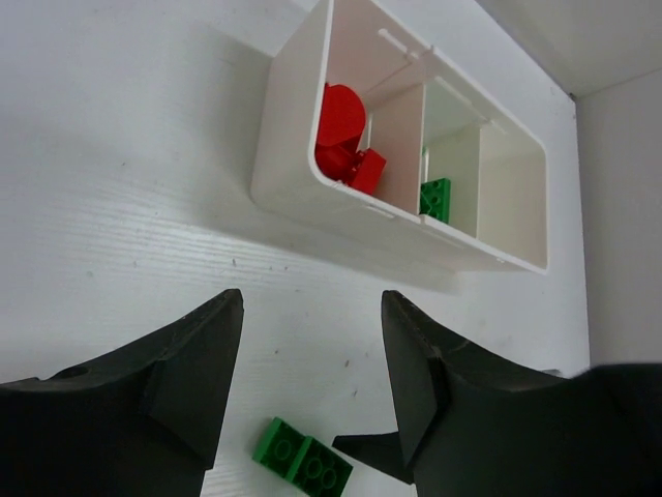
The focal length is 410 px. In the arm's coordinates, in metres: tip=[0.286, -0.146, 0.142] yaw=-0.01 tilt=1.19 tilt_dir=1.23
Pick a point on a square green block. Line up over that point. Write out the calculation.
Square green block: at (297, 458)
Where the gripper would land: (185, 311)
Error right in the image: about 0.070 m
Error up in the image: about -0.095 m
Image right, in the arm's axes = (cos(yaw), sin(yaw)) = (cos(-0.01), sin(-0.01)) = (1.000, -0.010)
Image up, in the arm's axes = (-sin(yaw), cos(yaw)) = (0.010, 1.000)
Move = error right * image right + error up * image up = 0.070 * (1.000, -0.010) + (-0.095) * (0.010, 1.000) = (0.069, -0.096) m
Target = tip + move = (0.286, -0.146) + (0.069, -0.096) = (0.355, -0.242) m
Length of the move = sqrt(0.069^2 + (-0.096)^2) = 0.118 m
Lined up before moving (within 0.02 m)? 0.118 >= 0.02, so no
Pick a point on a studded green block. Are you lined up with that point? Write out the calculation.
Studded green block: at (435, 192)
Where the gripper would land: (185, 311)
Error right in the image: about 0.227 m
Error up in the image: about 0.119 m
Image right, in the arm's axes = (cos(yaw), sin(yaw)) = (cos(-0.01), sin(-0.01)) = (1.000, -0.010)
Image up, in the arm's axes = (-sin(yaw), cos(yaw)) = (0.010, 1.000)
Move = error right * image right + error up * image up = 0.227 * (1.000, -0.010) + 0.119 * (0.010, 1.000) = (0.228, 0.117) m
Target = tip + move = (0.286, -0.146) + (0.228, 0.117) = (0.514, -0.029) m
Length of the move = sqrt(0.228^2 + 0.117^2) = 0.256 m
Lined up (within 0.02 m)? 0.256 >= 0.02, so no
